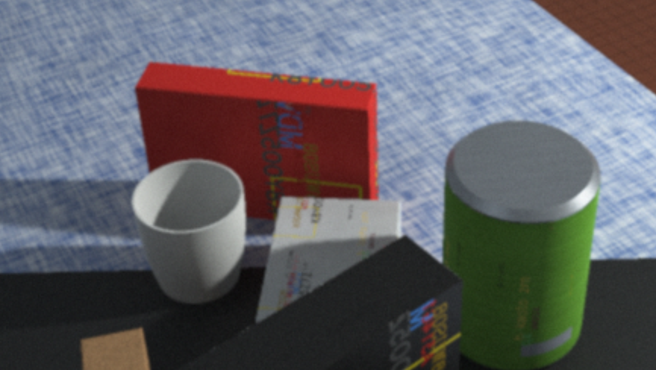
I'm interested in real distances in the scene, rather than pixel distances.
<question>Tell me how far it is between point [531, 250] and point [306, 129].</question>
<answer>161 mm.</answer>
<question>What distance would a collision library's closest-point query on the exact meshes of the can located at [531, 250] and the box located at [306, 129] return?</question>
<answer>67 mm.</answer>
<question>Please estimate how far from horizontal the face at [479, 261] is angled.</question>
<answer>90°.</answer>
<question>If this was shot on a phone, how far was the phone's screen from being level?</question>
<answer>49°.</answer>
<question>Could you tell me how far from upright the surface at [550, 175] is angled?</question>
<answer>90°.</answer>
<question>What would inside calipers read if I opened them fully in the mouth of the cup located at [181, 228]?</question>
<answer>55 mm.</answer>
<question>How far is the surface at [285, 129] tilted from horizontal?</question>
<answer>90°.</answer>
